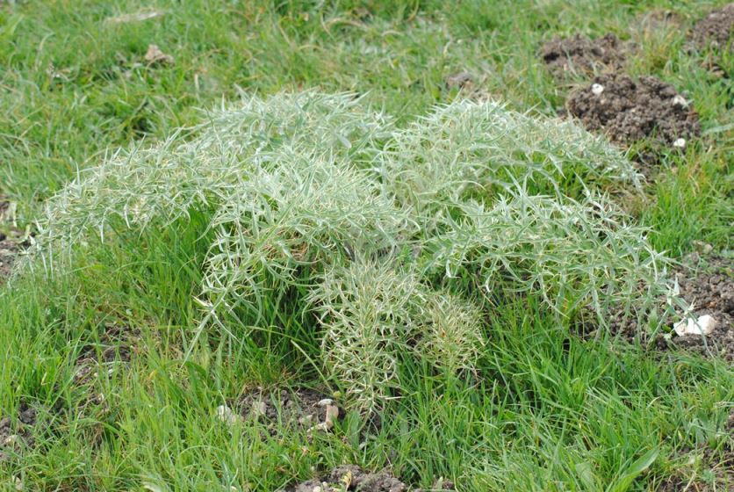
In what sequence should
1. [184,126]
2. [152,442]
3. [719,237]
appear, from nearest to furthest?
[152,442], [719,237], [184,126]

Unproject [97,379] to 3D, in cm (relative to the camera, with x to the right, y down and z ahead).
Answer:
(-92, 46, 319)

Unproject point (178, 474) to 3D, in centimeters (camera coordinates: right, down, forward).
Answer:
(-57, 69, 281)

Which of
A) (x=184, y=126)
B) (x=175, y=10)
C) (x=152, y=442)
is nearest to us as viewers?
(x=152, y=442)

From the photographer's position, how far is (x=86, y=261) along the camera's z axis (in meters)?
3.61

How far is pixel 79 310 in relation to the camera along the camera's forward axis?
3475 millimetres

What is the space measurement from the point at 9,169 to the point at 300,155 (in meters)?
1.86

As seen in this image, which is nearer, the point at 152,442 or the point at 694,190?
the point at 152,442

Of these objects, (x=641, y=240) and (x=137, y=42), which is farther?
(x=137, y=42)

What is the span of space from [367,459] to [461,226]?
846mm

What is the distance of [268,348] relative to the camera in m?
3.16

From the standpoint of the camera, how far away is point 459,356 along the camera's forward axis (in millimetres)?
3129

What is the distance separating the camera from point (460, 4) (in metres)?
5.36

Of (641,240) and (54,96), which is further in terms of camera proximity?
(54,96)

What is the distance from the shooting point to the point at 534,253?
3039mm

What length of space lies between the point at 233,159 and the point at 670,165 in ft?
6.47

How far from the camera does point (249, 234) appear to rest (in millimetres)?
3312

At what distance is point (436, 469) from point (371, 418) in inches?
10.8

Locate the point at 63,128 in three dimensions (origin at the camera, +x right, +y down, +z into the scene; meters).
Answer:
(-1.52, -0.59, 4.68)

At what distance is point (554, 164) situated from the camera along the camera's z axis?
3.52 meters

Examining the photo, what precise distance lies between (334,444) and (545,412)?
0.69 metres

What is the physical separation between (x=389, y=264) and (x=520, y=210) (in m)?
0.49

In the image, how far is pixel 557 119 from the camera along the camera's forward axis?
3.85 m
